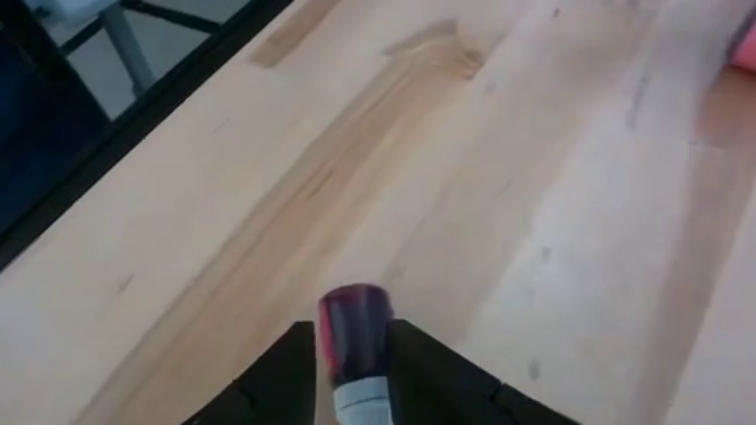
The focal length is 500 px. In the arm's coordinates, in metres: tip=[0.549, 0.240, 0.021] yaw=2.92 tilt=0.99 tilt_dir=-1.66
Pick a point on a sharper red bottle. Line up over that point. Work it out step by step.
Sharper red bottle: pixel (357, 358)
Where the gripper would land: (362, 357)
Offset right in the image ≈ -0.001 m
Offset up in the image ≈ 0.001 m
Image right, in the arm's axes = (cos(yaw), sin(yaw)) = (cos(2.92), sin(2.92)) = (-0.976, 0.220)
Image up, in the arm's axes = (-sin(yaw), cos(yaw)) = (-0.220, -0.976)
Move = offset right × image right + offset up × image up = -0.001 × (-0.976, 0.220) + 0.001 × (-0.220, -0.976) = (0.001, -0.001) m
Target = tip + move = (0.549, 0.240) + (0.001, -0.001) = (0.550, 0.239) m
Length of the move = √(0.001² + (-0.001)²) = 0.001 m
Lined up to begin with (within 0.02 m)? 0.001 < 0.02, so yes
